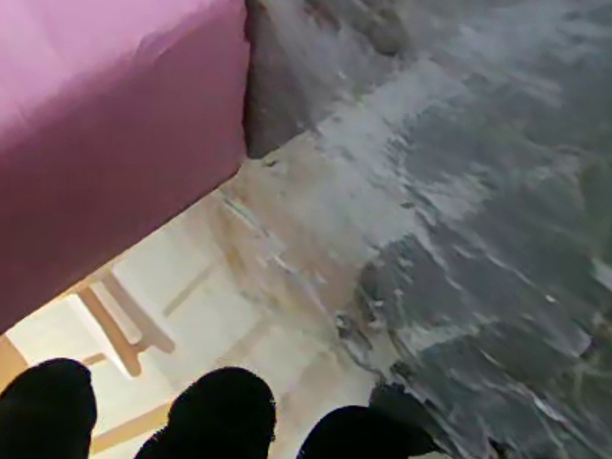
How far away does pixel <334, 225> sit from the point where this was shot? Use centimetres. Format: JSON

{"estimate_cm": 14.2}

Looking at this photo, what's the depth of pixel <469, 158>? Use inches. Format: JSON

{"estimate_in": 3.9}

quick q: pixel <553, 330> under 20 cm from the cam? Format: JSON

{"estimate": true}

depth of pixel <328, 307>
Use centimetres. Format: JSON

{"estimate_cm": 17.0}

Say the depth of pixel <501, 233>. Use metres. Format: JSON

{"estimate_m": 0.103}

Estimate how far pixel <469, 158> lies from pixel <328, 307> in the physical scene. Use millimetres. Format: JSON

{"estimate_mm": 77}

